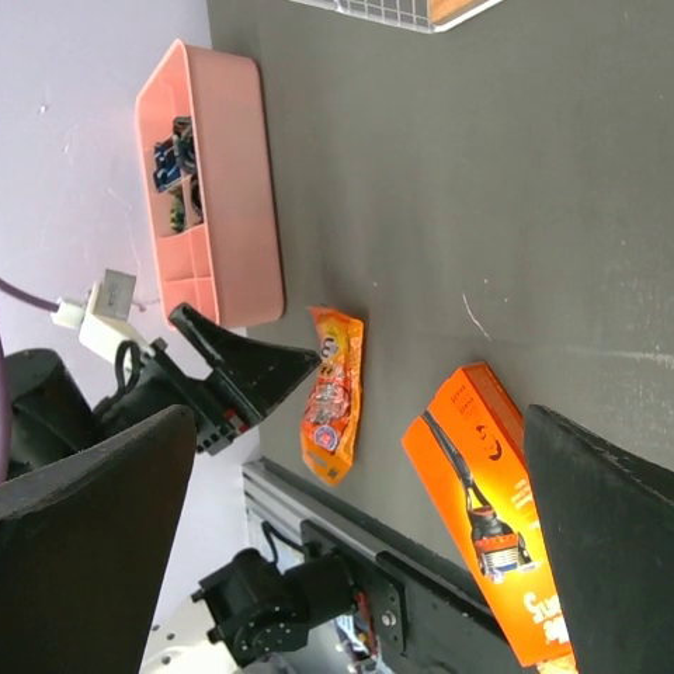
**Is the gap between the fingertips and the long orange box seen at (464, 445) smaller than 55 cm? (yes/no)**
yes

**Where is the smaller orange pack seen at (330, 421) left-right relative to the gripper fingers, and how far?**
left: 3.5 cm

**how far do I still have to push forward to be even with the smaller orange pack seen at (330, 421)**
20.1 cm

